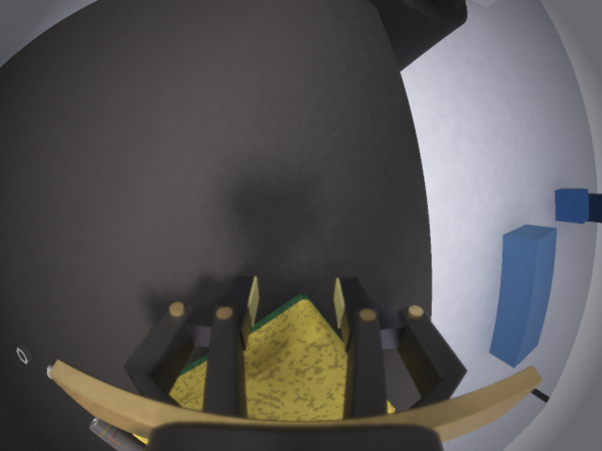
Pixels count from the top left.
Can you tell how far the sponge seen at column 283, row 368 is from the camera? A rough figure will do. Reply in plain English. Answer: Roughly 0.07 m from the viewpoint.
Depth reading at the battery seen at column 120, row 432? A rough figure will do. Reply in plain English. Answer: 0.09 m, roughly.
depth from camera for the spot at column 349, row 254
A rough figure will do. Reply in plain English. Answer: The camera is 0.11 m from the spot at column 349, row 254.
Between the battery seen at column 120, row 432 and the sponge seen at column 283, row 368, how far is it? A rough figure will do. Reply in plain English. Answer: About 0.14 m apart.
